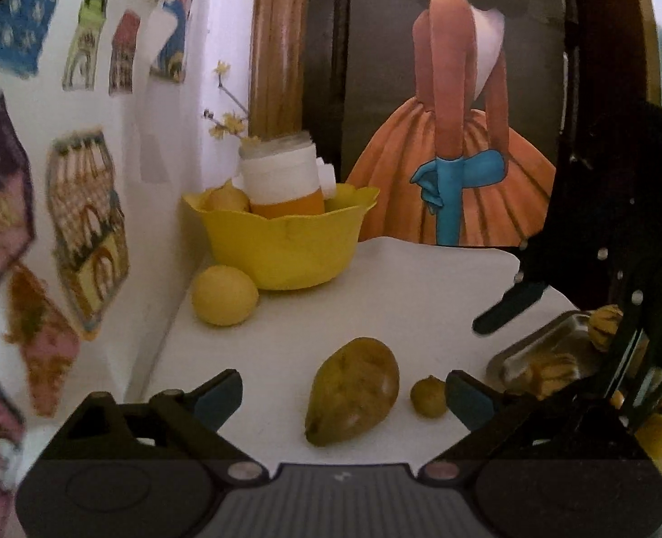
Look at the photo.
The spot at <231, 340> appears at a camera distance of 28.2 cm.
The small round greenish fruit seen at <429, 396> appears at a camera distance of 20.6 cm.
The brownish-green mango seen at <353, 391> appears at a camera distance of 18.1 cm.
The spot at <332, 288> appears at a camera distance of 38.2 cm.
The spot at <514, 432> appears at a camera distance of 6.9 cm.
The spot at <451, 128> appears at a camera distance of 68.6 cm.
